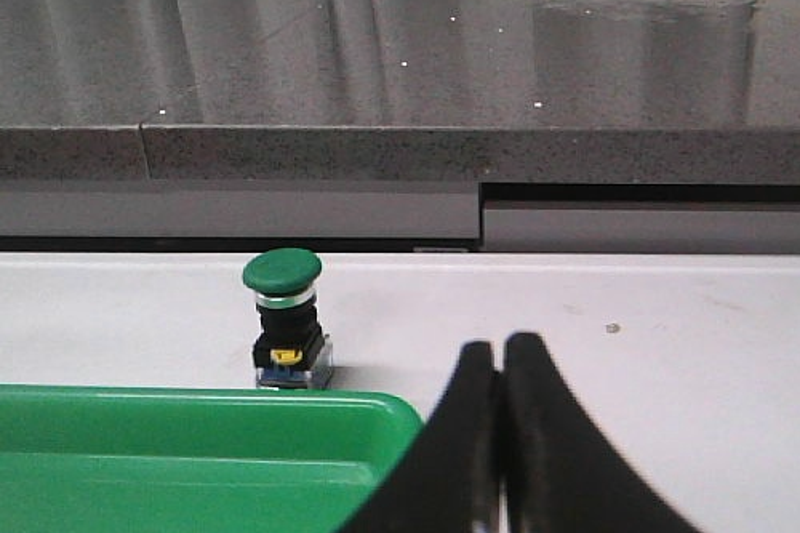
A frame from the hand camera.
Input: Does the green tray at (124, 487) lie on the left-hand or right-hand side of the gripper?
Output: Left
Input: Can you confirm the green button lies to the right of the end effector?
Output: No
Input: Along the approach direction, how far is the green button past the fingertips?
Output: About 250 millimeters
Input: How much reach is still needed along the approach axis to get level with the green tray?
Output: About 189 millimeters
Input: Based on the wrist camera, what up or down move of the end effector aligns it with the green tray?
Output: 184 millimeters down
